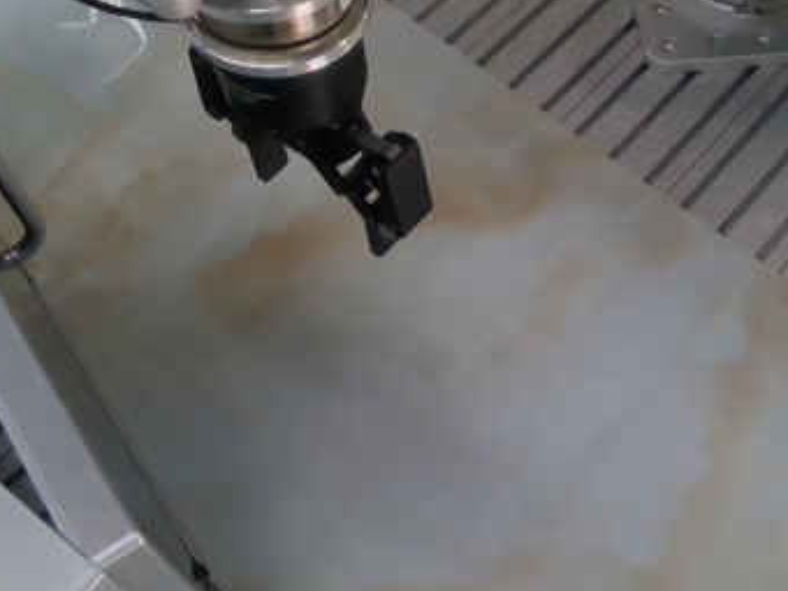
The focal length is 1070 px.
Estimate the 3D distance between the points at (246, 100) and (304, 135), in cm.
4.6
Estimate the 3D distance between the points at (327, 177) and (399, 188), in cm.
4.5
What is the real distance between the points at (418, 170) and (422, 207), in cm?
2.9
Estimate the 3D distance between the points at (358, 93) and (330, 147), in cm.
3.5
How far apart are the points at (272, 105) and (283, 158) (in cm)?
14.9
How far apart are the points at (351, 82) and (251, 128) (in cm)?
9.3
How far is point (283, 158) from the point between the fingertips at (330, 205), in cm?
4.4
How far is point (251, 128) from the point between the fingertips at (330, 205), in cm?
7.5
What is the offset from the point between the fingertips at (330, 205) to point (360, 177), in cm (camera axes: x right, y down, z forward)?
2.9, -0.9, -7.0
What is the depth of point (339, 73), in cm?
51.7
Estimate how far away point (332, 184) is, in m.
0.578
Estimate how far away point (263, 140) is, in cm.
63.4
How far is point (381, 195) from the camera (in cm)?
56.0
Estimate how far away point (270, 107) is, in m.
0.518
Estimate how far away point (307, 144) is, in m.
0.560
